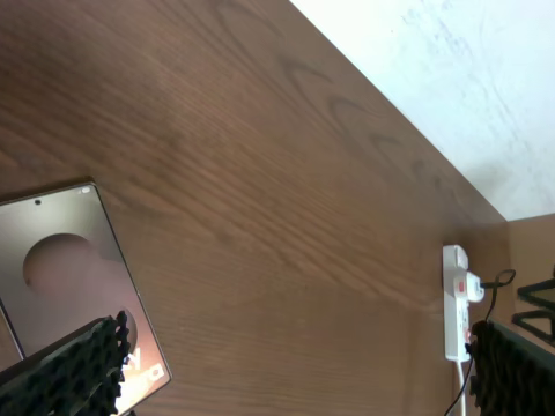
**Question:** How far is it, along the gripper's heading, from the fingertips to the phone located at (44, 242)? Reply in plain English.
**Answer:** Depth-wise, along the approach, the phone located at (44, 242) lies in front of the fingers by 13.9 centimeters.

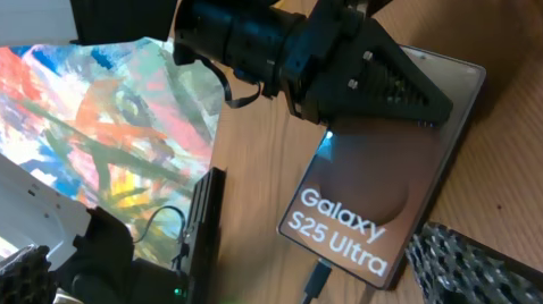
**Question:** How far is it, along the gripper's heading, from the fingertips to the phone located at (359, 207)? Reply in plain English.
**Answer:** Depth-wise, along the approach, the phone located at (359, 207) lies in front of the fingers by 12.7 centimeters.

